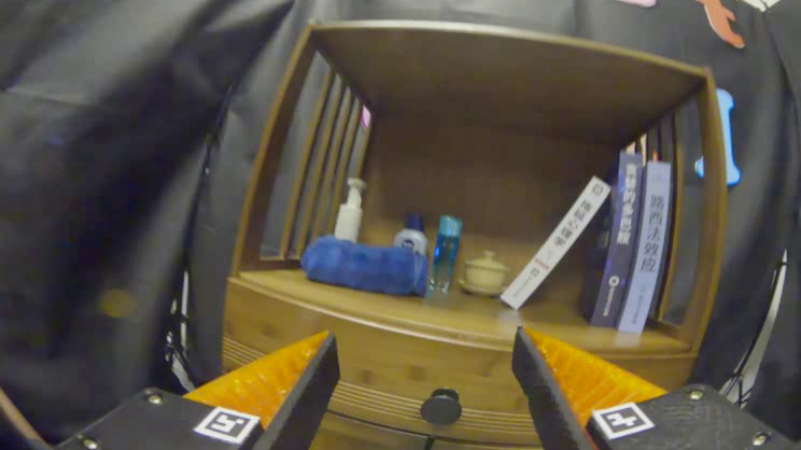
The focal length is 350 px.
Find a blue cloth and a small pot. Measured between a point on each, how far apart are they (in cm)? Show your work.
Blue cloth: at (381, 269), depth ≈ 44.2 cm
Small pot: at (487, 271), depth ≈ 56.0 cm
Gap in the image plane ≈ 15.8 cm
Depth gap = 56.0 - 44.2 = 11.8 cm
Distance = √(gap in the image plane² + depth gap²) = √(15.8² + 11.8²) = 19.7 cm
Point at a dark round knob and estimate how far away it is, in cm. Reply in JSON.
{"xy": [444, 404], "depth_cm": 26.5}
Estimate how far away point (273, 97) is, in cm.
75.8
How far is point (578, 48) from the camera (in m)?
0.368
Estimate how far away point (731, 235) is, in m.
0.642
